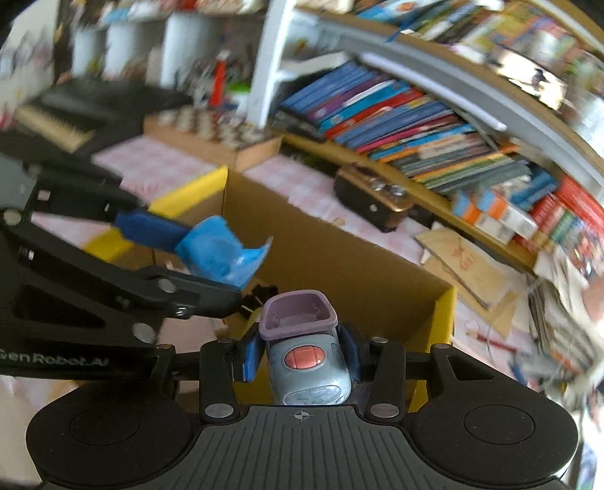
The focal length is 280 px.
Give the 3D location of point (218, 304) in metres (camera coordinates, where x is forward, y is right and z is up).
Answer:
(0.118, -0.037, -0.019)

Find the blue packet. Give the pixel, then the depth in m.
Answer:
(223, 256), 0.131 m

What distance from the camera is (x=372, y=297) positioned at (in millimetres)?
251

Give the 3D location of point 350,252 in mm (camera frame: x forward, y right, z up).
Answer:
(236, 40, 7)

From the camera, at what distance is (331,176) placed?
549 millimetres

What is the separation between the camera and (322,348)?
112mm

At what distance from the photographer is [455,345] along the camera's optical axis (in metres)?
0.312

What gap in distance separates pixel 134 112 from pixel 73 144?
168mm

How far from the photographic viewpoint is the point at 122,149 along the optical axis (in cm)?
46.0

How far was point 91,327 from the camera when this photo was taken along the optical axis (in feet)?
0.177

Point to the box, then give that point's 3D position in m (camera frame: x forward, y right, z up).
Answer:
[340, 271], at (0.253, 0.033, -0.010)

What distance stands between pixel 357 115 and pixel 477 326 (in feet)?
1.521

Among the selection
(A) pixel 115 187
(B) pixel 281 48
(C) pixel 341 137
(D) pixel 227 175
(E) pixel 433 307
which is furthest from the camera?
(C) pixel 341 137

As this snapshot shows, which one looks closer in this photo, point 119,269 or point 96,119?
point 119,269

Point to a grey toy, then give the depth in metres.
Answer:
(308, 362), 0.107 metres

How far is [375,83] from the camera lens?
47.8cm

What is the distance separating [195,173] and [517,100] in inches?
23.41

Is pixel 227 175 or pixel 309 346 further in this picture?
pixel 227 175

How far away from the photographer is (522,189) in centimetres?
44.7

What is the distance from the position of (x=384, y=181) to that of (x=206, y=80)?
0.622 meters
